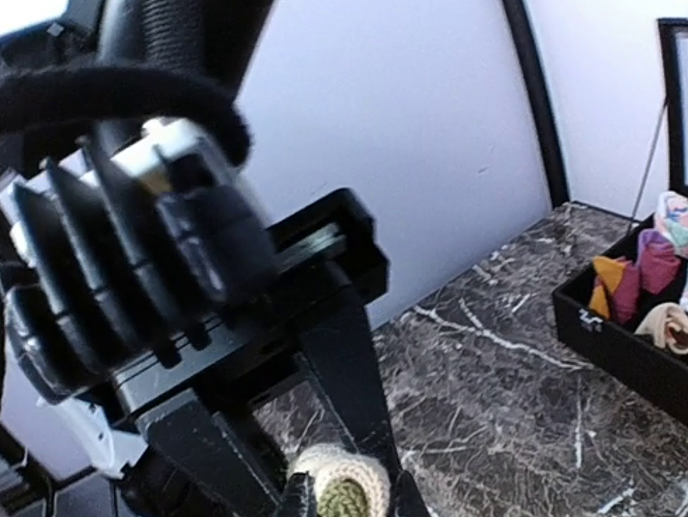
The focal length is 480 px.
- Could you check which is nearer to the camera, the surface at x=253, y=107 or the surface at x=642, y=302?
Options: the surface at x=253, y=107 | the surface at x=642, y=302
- the surface at x=642, y=302
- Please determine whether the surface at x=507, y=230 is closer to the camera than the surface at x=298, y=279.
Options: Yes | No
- No
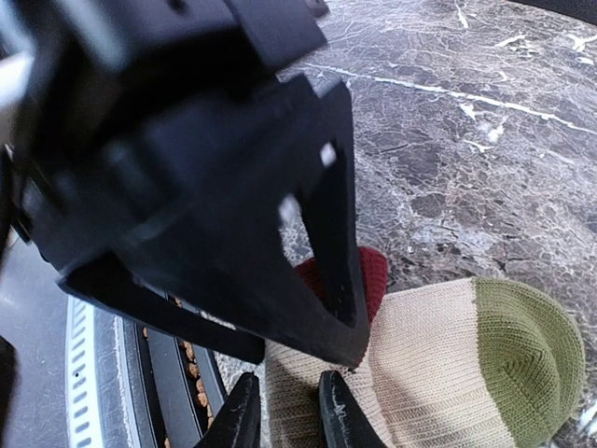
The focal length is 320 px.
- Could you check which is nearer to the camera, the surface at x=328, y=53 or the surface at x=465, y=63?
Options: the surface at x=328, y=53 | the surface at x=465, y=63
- the surface at x=465, y=63
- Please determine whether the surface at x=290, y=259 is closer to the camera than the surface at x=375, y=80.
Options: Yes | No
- Yes
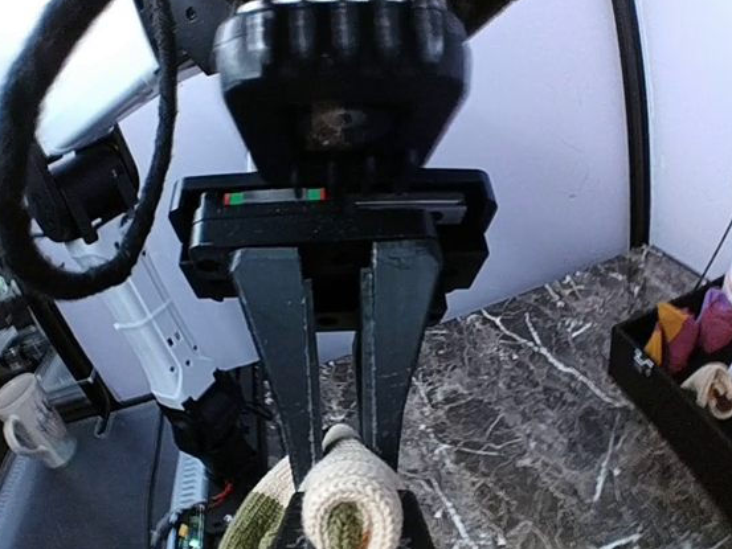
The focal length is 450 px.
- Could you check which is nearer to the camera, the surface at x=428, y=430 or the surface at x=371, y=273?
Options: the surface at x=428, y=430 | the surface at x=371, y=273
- the surface at x=371, y=273
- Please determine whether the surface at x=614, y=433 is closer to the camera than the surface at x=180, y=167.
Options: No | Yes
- Yes
